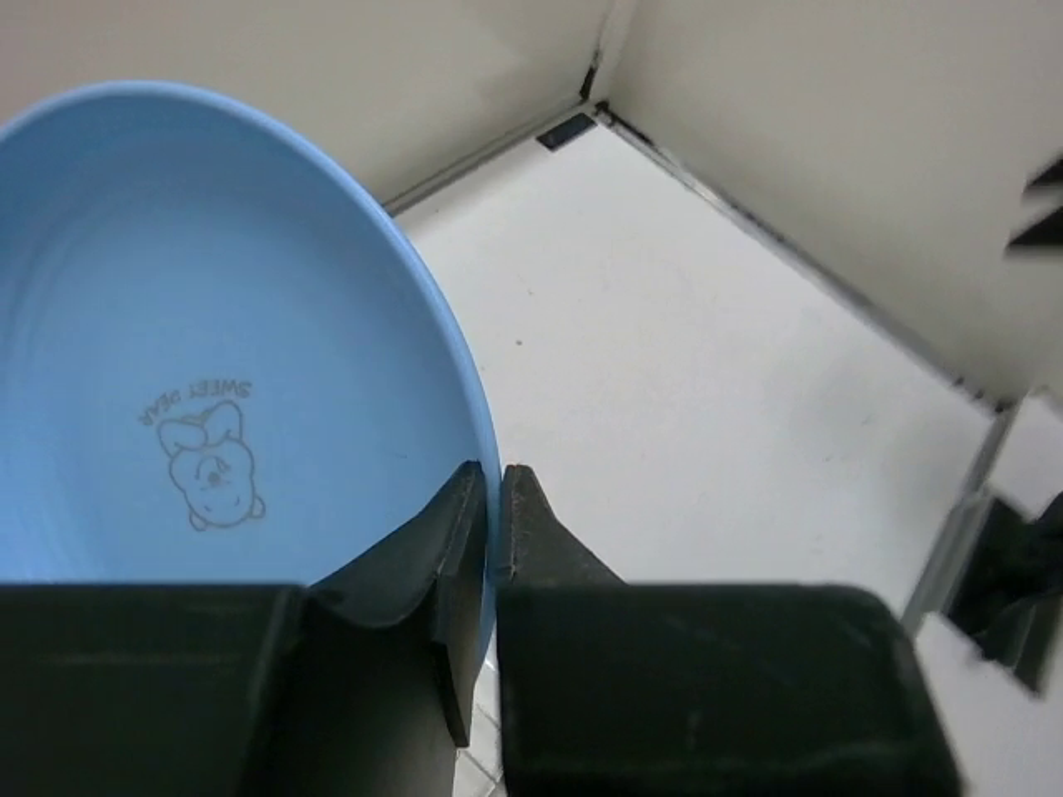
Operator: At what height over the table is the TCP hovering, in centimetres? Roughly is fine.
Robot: 44 cm
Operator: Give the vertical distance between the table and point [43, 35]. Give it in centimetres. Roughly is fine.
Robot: 30 cm
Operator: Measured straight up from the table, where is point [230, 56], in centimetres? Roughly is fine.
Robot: 25 cm
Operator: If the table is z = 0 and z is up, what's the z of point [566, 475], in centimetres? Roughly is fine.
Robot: 0 cm
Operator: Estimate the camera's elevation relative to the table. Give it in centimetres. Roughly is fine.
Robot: 57 cm
